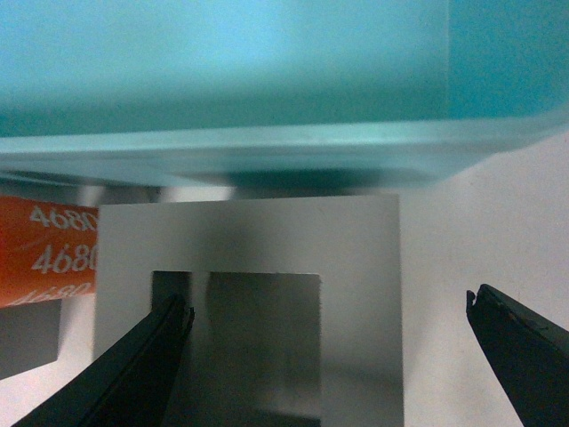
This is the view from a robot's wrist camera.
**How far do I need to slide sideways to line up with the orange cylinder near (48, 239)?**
left: 10.4 centimetres

